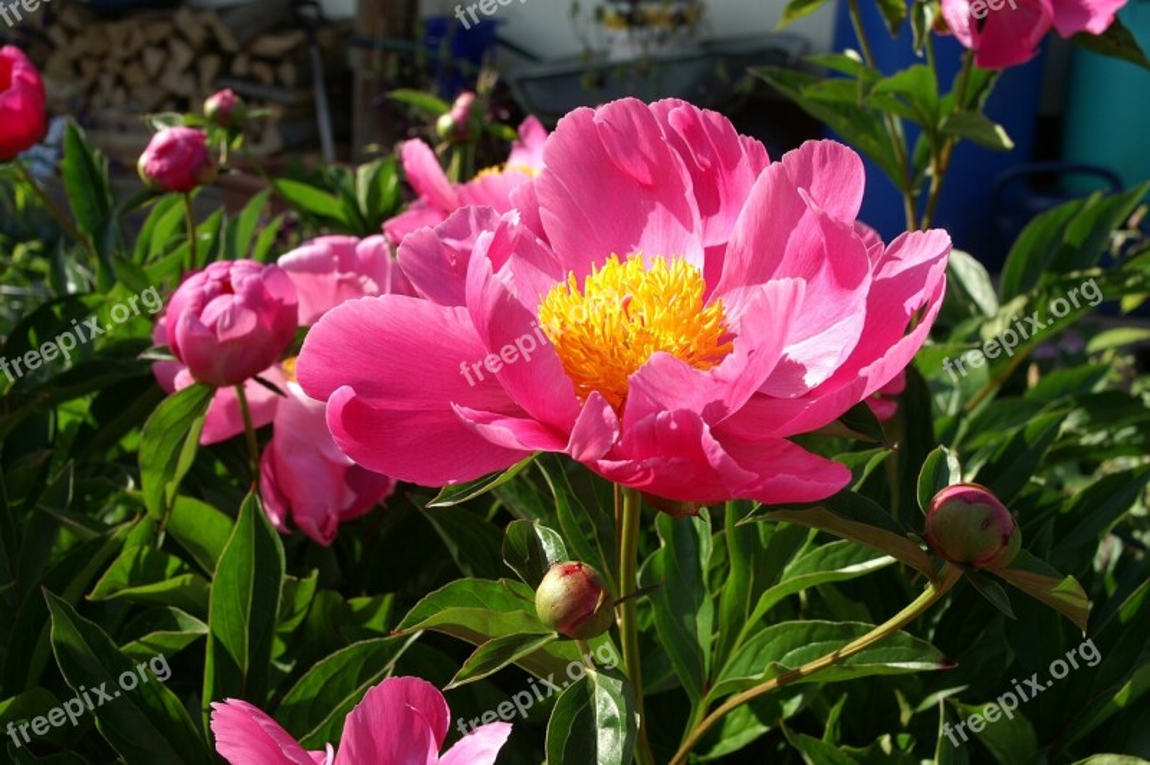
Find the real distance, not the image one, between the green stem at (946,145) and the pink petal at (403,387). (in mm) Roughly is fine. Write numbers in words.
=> Three hundred eighteen millimetres
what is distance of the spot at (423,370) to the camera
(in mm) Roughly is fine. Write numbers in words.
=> Three hundred seventy-six millimetres
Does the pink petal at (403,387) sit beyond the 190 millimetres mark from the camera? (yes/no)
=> Yes
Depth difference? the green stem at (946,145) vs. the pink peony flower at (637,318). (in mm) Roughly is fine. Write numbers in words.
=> Two hundred thirty-six millimetres
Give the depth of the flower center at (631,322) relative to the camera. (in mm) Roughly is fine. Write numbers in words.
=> Three hundred ninety-six millimetres
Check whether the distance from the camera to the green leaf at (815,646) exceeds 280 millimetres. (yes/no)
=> Yes
